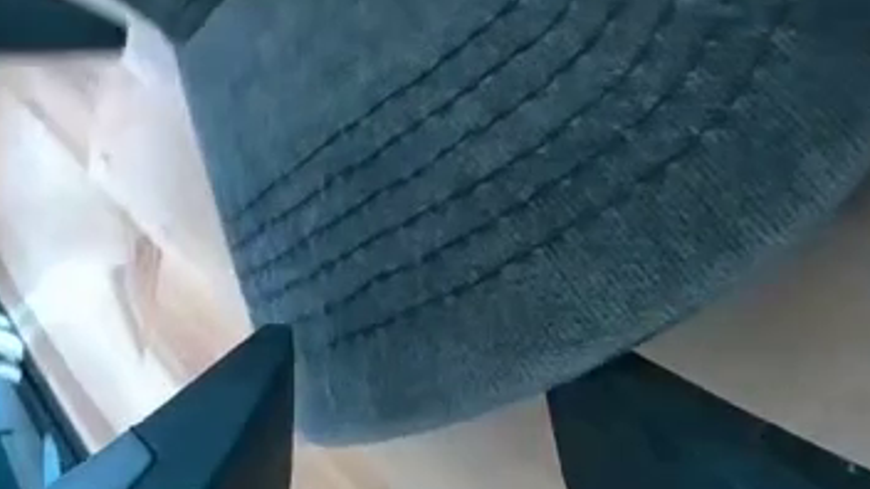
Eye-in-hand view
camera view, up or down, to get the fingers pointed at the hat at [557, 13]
Up.
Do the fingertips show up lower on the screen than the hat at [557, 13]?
Yes.
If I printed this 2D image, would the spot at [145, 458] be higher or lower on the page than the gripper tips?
Lower.
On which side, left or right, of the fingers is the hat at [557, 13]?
Right.
